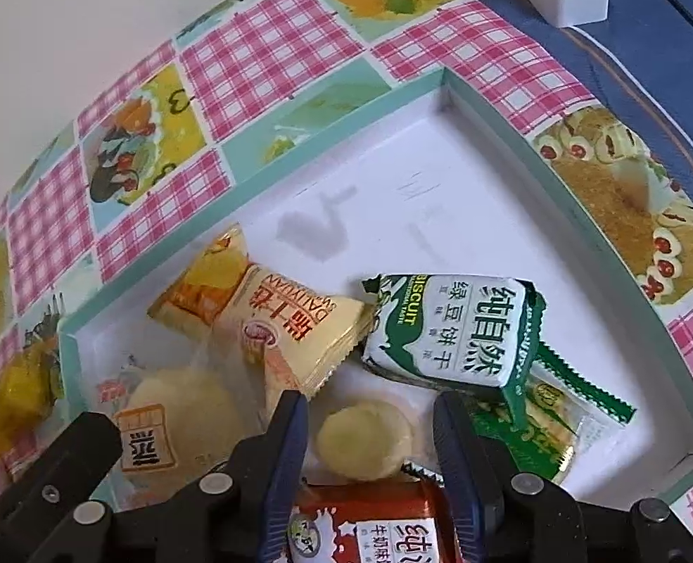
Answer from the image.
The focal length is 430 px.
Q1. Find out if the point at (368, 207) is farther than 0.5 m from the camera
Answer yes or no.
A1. no

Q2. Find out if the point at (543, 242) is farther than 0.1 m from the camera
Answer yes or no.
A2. yes

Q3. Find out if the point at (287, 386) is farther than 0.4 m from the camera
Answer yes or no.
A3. no

